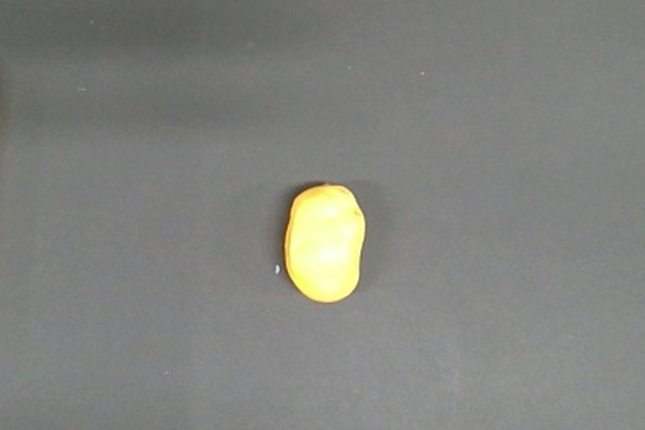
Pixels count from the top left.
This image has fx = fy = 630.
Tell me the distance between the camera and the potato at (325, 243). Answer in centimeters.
Approx. 49.6 centimetres.
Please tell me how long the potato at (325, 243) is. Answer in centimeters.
Approx. 9.6 centimetres.
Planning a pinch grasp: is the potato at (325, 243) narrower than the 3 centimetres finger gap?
No.
